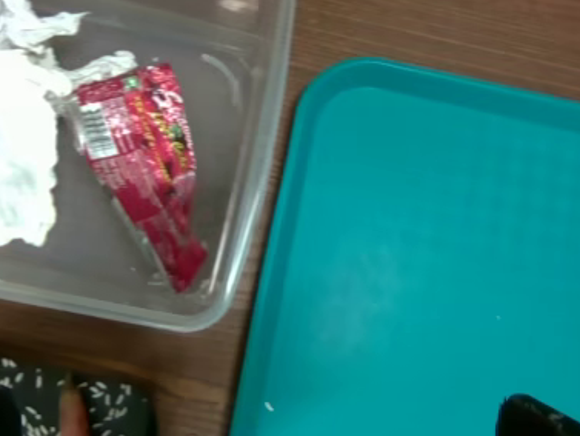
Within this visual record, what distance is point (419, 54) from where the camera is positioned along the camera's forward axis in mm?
349

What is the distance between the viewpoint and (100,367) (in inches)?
11.62

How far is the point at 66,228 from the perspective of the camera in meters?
0.297

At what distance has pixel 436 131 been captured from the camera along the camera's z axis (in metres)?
0.339

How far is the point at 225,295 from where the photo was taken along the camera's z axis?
0.208m

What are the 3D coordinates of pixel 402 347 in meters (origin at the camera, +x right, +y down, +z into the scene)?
(0.070, 0.081, 0.315)

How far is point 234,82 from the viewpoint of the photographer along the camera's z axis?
32.3 centimetres

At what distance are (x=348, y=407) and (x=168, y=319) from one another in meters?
0.153

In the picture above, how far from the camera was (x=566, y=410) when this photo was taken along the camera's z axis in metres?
0.322

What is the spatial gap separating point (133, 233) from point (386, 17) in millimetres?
224

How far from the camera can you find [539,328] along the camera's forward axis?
328 millimetres

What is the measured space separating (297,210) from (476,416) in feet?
0.560

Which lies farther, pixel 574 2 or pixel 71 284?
pixel 574 2

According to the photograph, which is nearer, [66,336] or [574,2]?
[66,336]

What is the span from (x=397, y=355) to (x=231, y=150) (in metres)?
0.166

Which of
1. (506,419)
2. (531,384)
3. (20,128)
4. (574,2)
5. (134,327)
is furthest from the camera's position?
(574,2)

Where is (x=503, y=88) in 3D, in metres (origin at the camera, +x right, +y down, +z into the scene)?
(0.138, -0.084, 0.336)

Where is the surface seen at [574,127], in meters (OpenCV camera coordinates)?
(0.190, -0.061, 0.348)

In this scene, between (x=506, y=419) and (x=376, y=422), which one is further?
(x=376, y=422)

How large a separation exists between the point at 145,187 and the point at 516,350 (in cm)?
25.3

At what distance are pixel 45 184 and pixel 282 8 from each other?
0.545ft

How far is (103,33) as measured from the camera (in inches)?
12.41

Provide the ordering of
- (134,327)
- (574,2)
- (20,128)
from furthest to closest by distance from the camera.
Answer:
(574,2), (134,327), (20,128)
